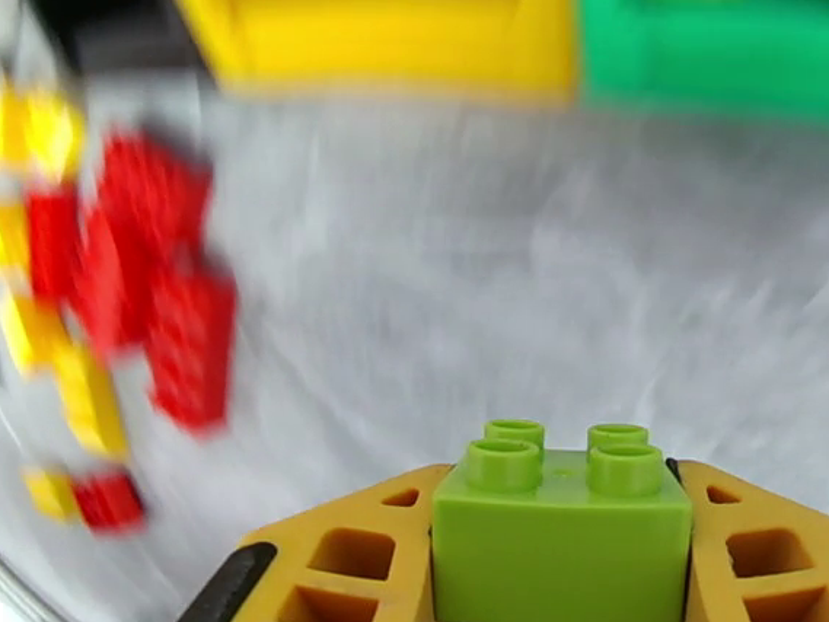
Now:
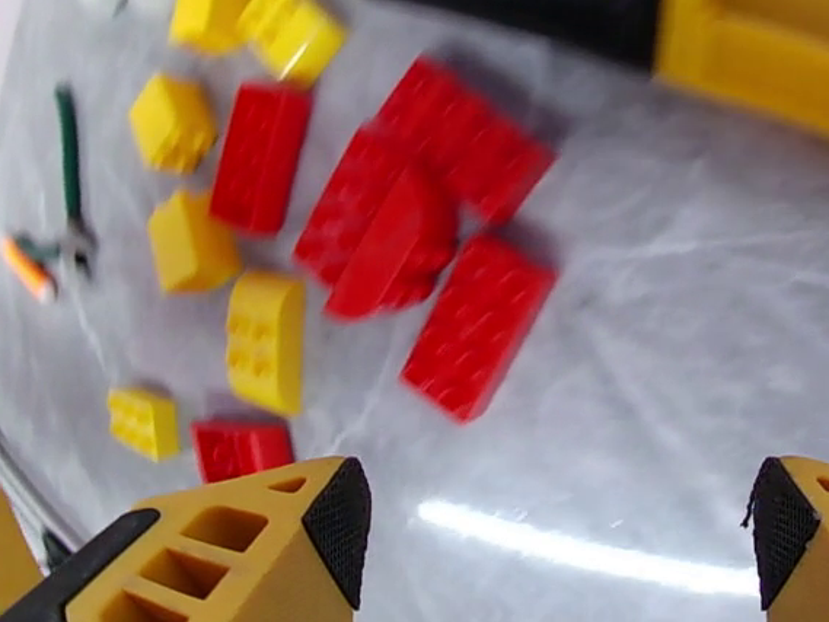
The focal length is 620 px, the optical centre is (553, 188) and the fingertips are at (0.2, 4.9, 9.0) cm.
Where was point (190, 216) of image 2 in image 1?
[20, 310]
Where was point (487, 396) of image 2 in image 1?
[212, 411]
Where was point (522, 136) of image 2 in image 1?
[191, 174]
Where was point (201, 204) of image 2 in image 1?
[30, 298]
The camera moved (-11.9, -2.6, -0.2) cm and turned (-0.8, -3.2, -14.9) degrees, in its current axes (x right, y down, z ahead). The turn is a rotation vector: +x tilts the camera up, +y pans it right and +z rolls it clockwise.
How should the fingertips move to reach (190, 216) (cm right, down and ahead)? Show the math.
In image 1: (20, 310)
Lens distortion: too large to triangulate
Depth ≈ 24.6 cm
Right of the camera ≈ -16.7 cm
Down from the camera ≈ 1.3 cm
From the fingertips = (right, down, depth) − fingertips = (-16.7, 1.3, 24.6) − (0.2, 4.9, 9.0) = (-16.9, -3.6, 15.6) cm
If I closed now, would that point be between the fingertips? no
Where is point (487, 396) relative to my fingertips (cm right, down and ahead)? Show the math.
In image 1: (212, 411)
Lens distortion: too large to triangulate
Depth ≈ 21.6 cm
Right of the camera ≈ -2.4 cm
Down from the camera ≈ 7.6 cm
From the fingertips = (right, down, depth) − fingertips = (-2.4, 7.6, 21.6) − (0.2, 4.9, 9.0) = (-2.6, 2.7, 12.6) cm
If I closed now, would that point be between the fingertips? no
